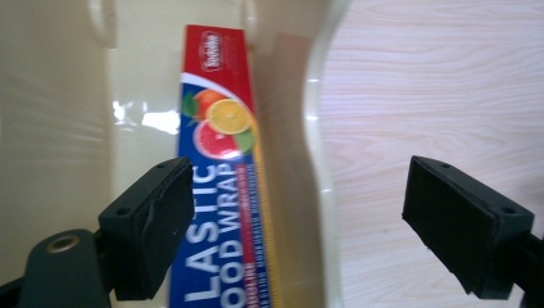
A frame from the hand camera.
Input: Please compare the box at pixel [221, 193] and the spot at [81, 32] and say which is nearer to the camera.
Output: The box at pixel [221, 193]
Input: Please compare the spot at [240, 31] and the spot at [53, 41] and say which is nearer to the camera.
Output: The spot at [53, 41]
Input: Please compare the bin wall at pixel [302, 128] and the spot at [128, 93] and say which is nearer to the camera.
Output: The bin wall at pixel [302, 128]
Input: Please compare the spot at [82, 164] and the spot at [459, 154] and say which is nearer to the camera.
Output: The spot at [82, 164]
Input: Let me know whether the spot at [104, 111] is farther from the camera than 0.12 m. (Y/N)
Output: Y
